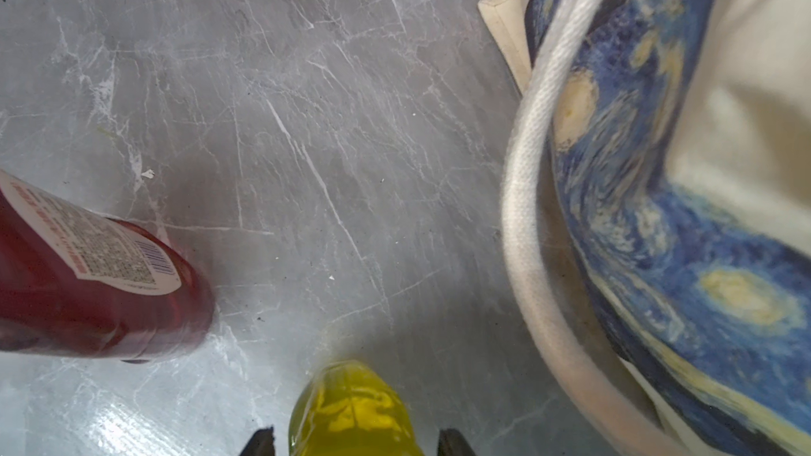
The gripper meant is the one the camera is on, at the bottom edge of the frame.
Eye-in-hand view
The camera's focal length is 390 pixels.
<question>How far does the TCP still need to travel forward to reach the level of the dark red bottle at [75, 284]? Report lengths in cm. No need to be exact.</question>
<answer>The dark red bottle at [75, 284] is 4 centimetres ahead.</answer>
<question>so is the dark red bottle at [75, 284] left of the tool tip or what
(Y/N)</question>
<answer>Y</answer>
